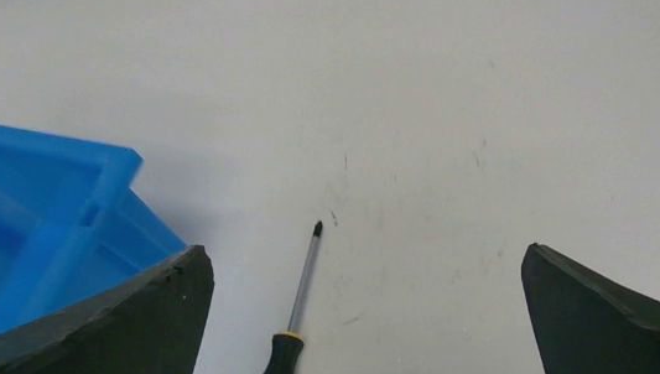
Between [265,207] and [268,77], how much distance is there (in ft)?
0.373

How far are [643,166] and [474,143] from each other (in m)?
0.105

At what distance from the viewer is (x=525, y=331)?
28.6 cm

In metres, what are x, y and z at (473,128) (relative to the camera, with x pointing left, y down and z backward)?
(-0.098, -0.040, -0.357)

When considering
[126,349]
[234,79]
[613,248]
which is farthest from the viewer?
[234,79]

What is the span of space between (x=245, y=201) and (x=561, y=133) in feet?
0.705

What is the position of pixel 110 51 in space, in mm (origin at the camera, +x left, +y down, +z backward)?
(184, -115, -468)

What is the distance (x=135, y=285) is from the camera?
4.47 inches

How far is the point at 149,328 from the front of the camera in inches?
4.35

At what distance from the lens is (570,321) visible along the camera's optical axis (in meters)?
0.110

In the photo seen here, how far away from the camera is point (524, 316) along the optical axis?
29.0 cm

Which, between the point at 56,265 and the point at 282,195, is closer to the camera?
the point at 56,265

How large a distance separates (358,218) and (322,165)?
49 millimetres

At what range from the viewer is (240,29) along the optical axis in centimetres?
45.1

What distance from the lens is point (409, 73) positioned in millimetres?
391

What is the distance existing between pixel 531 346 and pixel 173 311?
0.222 meters

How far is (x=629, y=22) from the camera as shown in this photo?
37.4 cm

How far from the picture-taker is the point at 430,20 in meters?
0.413

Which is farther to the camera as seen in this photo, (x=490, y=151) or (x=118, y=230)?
(x=490, y=151)

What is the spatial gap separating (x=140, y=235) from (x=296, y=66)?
0.197 m

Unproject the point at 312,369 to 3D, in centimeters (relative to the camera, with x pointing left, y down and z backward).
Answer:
(0.9, 10.3, -30.0)

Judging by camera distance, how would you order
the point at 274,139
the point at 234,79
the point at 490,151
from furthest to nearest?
the point at 234,79 → the point at 274,139 → the point at 490,151

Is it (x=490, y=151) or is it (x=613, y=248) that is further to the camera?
(x=490, y=151)
